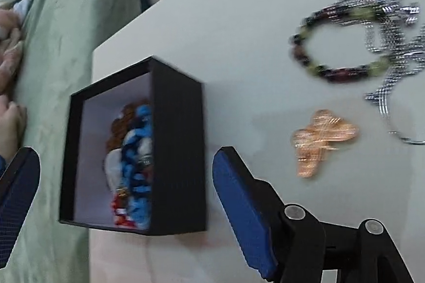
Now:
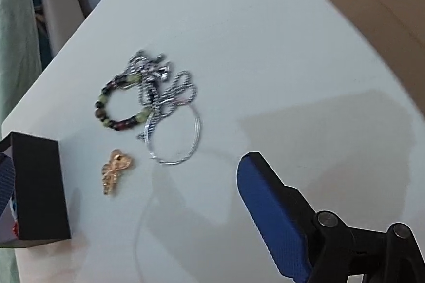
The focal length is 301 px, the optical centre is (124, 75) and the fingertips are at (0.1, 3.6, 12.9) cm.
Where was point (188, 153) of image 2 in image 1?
out of view
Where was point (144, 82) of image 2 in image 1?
[383, 20]
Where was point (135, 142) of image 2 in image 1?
[359, 104]
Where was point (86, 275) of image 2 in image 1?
out of view
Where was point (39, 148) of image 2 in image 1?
[180, 88]
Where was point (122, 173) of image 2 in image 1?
[335, 146]
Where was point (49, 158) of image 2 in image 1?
[191, 104]
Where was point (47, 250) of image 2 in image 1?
[155, 240]
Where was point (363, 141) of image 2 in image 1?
out of view
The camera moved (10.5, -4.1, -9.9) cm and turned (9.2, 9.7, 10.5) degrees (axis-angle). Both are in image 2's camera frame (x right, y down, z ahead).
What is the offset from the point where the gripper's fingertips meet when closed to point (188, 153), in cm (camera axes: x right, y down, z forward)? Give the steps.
In image 1: out of view, so can't triangulate
Depth by eye ≈ 20.7 cm
Right of the camera ≈ 4.6 cm
Down from the camera ≈ 5.6 cm
Offset = (right, down, depth) - fingertips = (4.6, 5.6, 20.7) - (0.1, 3.6, 12.9) = (4.5, 2.0, 7.8) cm
Between the fingers? no
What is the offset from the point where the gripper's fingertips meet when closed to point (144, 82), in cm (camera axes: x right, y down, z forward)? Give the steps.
In image 1: (383, 20)
Lens distortion: too large to triangulate
Depth by eye ≈ 25.4 cm
Right of the camera = (x - centre x) * depth / focal length = (144 - 124) * 25.4 / 301 = 1.7 cm
Down from the camera = (y - centre y) * depth / focal length = (82 - 75) * 25.4 / 301 = 0.6 cm
Offset = (right, down, depth) - fingertips = (1.7, 0.6, 25.4) - (0.1, 3.6, 12.9) = (1.6, -3.0, 12.5) cm
Between the fingers? no
